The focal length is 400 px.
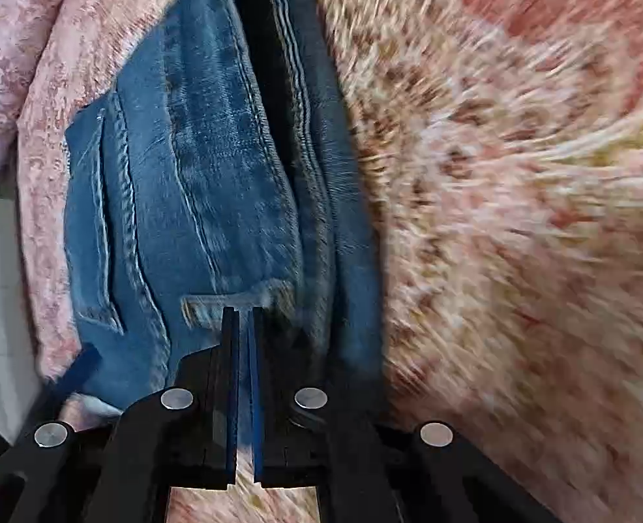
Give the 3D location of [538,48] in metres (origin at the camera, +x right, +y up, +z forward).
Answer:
(0.067, 0.058, 0.094)

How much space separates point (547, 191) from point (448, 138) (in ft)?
0.12

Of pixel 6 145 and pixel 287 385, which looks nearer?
pixel 287 385

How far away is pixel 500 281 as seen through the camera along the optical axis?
0.348 ft

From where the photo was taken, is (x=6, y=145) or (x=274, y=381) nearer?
(x=274, y=381)

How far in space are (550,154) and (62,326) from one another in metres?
0.47

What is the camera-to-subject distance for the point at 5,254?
58.12 inches

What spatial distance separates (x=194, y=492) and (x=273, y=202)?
177mm

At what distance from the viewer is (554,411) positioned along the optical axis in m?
0.09

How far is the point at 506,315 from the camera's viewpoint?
10.5 cm

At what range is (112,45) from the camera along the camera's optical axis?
306 mm

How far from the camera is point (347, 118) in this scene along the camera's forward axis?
142 mm

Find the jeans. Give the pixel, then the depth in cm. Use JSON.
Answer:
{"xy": [204, 175], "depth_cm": 15.9}

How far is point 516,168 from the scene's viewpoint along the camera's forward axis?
4.05 inches

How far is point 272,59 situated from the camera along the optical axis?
14.5 cm

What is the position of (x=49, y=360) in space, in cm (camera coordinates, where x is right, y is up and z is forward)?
(-34.4, -14.0, 42.8)

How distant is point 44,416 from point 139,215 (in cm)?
18.0

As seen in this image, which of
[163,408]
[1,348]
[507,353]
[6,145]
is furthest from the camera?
[1,348]
